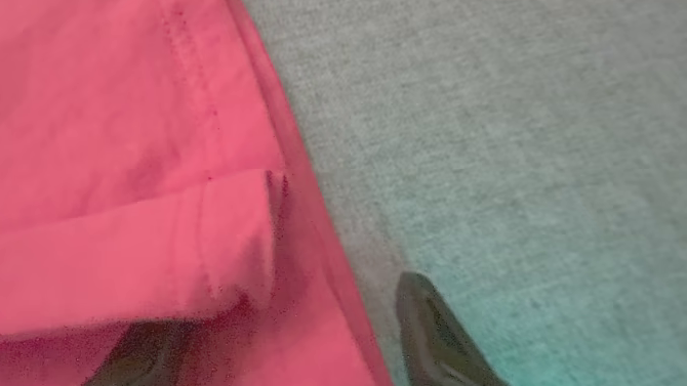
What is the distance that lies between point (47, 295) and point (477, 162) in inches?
3.64

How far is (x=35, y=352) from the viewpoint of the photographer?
0.090 meters

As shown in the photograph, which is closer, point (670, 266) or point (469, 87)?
point (670, 266)

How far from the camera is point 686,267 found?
0.354ft

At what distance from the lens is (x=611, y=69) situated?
0.132m

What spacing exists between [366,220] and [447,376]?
40 mm

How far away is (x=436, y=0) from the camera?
143 millimetres

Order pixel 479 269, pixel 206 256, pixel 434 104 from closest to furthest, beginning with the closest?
1. pixel 206 256
2. pixel 479 269
3. pixel 434 104

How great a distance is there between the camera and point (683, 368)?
0.322 ft

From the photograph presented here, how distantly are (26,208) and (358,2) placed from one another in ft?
0.324

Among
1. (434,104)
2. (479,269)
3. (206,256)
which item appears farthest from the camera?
(434,104)

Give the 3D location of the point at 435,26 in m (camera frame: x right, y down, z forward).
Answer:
(0.023, -0.042, 0.138)

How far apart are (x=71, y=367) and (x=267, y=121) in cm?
6.5

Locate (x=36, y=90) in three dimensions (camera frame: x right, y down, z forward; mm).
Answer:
(-77, -26, 122)

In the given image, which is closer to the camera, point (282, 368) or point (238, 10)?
point (282, 368)

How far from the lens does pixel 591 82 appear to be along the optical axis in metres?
0.130

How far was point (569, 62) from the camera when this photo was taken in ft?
0.436

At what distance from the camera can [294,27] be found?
0.138 m

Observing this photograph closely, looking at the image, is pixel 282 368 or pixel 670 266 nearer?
pixel 282 368

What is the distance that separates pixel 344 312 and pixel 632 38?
102 millimetres

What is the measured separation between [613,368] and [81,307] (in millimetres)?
99

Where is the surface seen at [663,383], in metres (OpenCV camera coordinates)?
(0.060, 0.036, 0.097)

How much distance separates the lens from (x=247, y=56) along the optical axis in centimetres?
12.5
